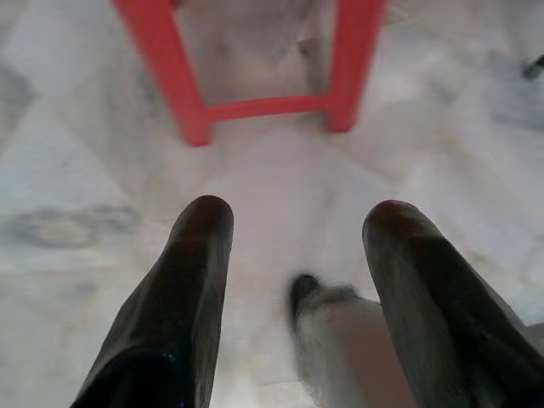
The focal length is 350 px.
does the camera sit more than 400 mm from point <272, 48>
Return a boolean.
true
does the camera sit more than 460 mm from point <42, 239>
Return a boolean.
true
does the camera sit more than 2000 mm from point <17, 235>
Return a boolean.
false
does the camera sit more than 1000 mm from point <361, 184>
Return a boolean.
false
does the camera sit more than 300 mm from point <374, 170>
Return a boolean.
true
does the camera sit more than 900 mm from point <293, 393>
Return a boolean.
false
